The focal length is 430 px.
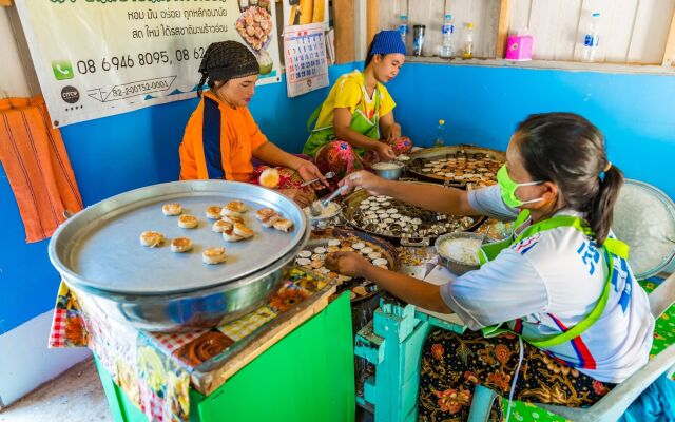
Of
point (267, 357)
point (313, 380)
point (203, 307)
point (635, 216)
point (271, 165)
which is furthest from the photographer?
point (271, 165)

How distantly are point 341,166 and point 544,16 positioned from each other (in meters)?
2.21

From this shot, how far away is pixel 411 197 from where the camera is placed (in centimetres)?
219

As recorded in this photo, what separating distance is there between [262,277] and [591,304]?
1061 millimetres

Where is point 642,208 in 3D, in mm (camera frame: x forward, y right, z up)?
(2549, 1796, 16)

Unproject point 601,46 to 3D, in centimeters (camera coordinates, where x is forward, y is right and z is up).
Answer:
(353, 215, 134)

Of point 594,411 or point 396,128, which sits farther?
point 396,128

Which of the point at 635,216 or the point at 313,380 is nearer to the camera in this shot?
the point at 313,380

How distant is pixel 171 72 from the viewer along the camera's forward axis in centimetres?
287

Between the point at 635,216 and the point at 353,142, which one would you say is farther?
the point at 353,142

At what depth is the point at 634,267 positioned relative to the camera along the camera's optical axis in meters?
2.61

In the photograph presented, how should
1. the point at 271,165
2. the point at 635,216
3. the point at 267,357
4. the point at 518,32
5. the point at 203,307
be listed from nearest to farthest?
the point at 203,307
the point at 267,357
the point at 635,216
the point at 271,165
the point at 518,32

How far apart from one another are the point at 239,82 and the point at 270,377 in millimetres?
1889

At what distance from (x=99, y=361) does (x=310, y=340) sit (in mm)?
847

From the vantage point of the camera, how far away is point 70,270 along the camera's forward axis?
3.66 ft

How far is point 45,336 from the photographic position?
8.57 feet

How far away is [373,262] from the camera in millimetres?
2174

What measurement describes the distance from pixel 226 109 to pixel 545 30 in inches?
111

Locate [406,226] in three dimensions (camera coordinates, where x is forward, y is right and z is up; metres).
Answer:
(2.58, 0.41, -0.09)

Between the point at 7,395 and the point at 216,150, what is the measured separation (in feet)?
6.11

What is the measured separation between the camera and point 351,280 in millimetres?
2027

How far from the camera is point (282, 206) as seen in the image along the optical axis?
62.3 inches

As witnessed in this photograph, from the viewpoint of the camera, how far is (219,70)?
2.60m
